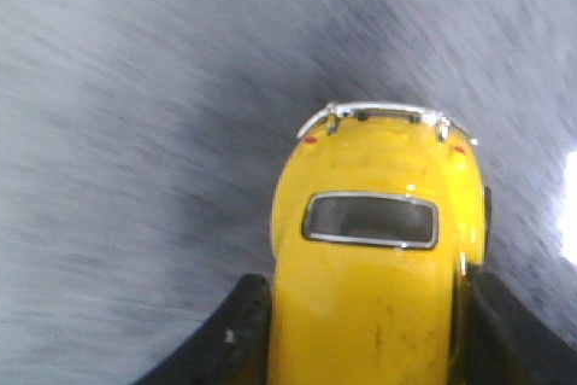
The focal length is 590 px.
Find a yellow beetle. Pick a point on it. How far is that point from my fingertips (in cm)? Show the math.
Where the fingertips would meet: at (366, 348), depth ≈ 11.6 cm
Yellow beetle: at (380, 213), depth ≈ 10.7 cm
Forward = object depth - fingertip depth = 10.7 - 11.6 = -0.9 cm
Right of the fingertips ≈ 0.2 cm
Down from the fingertips ≈ -2.7 cm
Total distance = √(forward² + right² + down²) = √((-0.9)² + 0.2² + (-2.7)²) = 2.9 cm
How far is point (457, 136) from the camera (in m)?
0.125
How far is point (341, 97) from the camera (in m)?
0.159
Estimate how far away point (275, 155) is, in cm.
16.2
